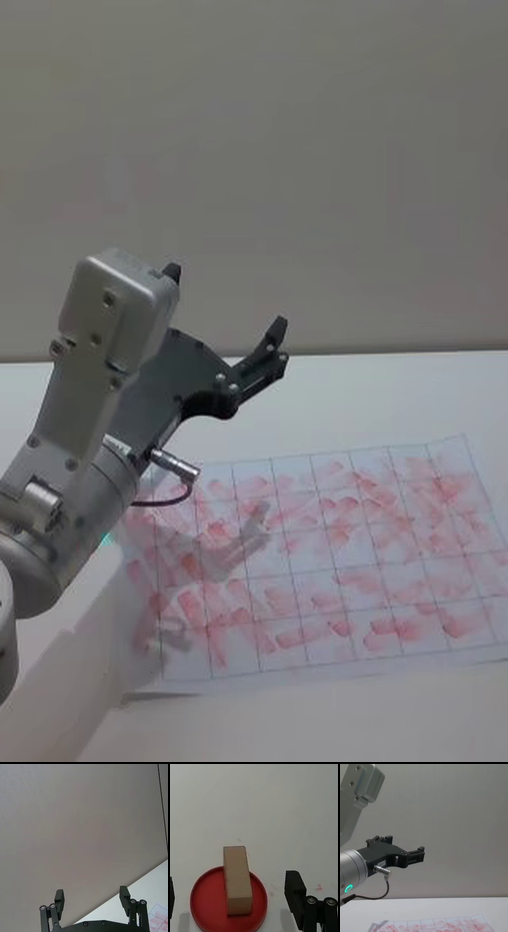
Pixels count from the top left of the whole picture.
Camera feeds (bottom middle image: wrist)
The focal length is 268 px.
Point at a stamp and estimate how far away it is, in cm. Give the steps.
Pixel: (237, 882)
Endpoints: (235, 846), (241, 915)
Apparent size = √((241 − 235)² + (915 − 846)²) = 69 px
Actual size ≈ 5.6 cm
Distance = focal length × actual size / apparent size = 268 × 5.6 / 69 = 21.8 cm
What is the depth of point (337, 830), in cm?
29.4
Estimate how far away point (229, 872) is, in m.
0.21
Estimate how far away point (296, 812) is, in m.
0.31
